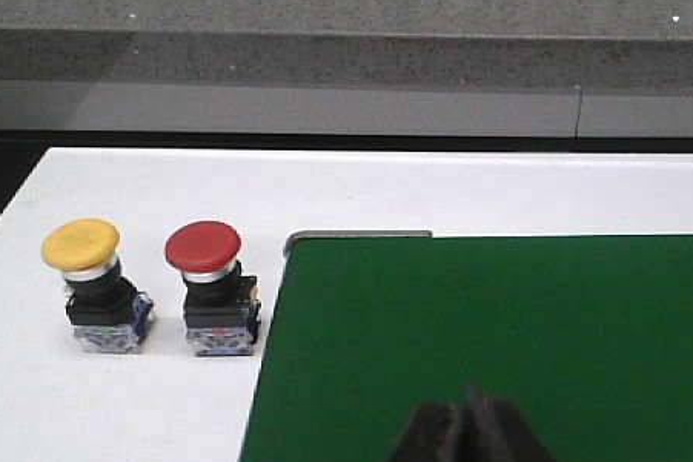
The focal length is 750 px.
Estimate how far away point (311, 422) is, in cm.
32.0
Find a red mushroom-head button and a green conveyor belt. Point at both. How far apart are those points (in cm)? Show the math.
Red mushroom-head button: at (203, 246), depth ≈ 39.6 cm
Green conveyor belt: at (689, 353), depth ≈ 34.8 cm
Difference across the image ≈ 24.5 cm
Depth difference = 39.6 − 34.8 = 4.8 cm
Total distance = √(difference across the image² + depth difference²) = √(24.5² + 4.8²) = 25.0 cm
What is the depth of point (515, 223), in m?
0.529
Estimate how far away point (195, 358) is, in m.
0.437
